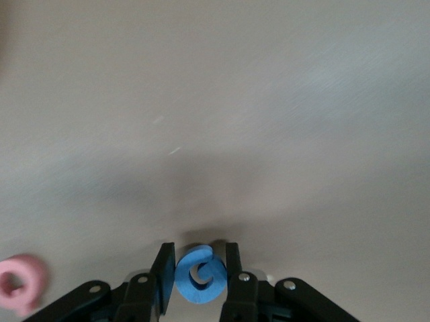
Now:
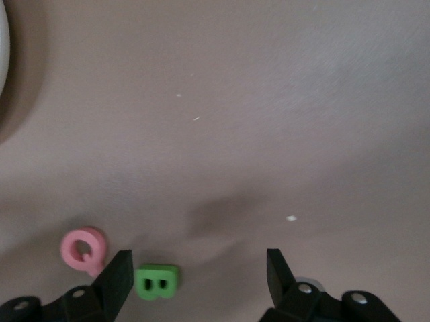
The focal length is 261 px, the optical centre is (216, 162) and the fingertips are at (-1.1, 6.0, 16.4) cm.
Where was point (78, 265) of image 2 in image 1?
[4, 302]
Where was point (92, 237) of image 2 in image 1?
[28, 267]
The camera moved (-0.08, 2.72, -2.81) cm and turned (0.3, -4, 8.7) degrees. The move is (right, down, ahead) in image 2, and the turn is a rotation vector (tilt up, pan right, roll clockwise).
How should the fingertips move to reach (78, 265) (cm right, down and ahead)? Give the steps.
Match in image 1: (4, 302)
Lens distortion: small
With the camera's turn undone = (4, 302) rotated by (-0.3, 4, -8.7) degrees = (54, 325)
Parallax in y = 325 - 265 = 60 px
Pixels from centre = 325 - 162 = 163 px
Depth = (focal length * move down - pixels from centre * move ahead) / parallax = (261 * 2.72 - 163 * (-2.81)) / 60 = (709.92 - (-458.03)) / 60 = 1167.95 / 60 = 19.5 cm
Right of the camera: about -10.5 cm
Down from the camera: about 7.9 cm
Offset = (right, down, depth) - fingertips = (-10.5, 7.9, 19.5) - (-1.1, 6.0, 16.4) = (-9.4, 1.9, 3.1) cm
If I closed now, would that point be between the fingertips? no
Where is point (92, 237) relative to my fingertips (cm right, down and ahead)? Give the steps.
Match in image 1: (28, 267)
Lens distortion: small
With the camera's turn undone = (28, 267) rotated by (-0.3, 4, -8.7) degrees = (71, 289)
Parallax in y = 289 - 237 = 52 px
Pixels from centre = 289 - 162 = 127 px
Depth = (focal length * move down - pixels from centre * move ahead) / parallax = (261 * 2.72 - 127 * (-2.81)) / 52 = (709.92 - (-356.87)) / 52 = 1066.79 / 52 = 20.5 cm
Right of the camera = (x - centre x) * depth / focal length = (92 - 216) * 20.5 / 261 = -9.7 cm
Down from the camera = (y - centre y) * depth / focal length = (237 - 162) * 20.5 / 261 = 5.9 cm
Offset = (right, down, depth) - fingertips = (-9.7, 5.9, 20.5) - (-1.1, 6.0, 16.4) = (-8.6, -0.1, 4.1) cm
If I closed now, would that point be between the fingertips? no
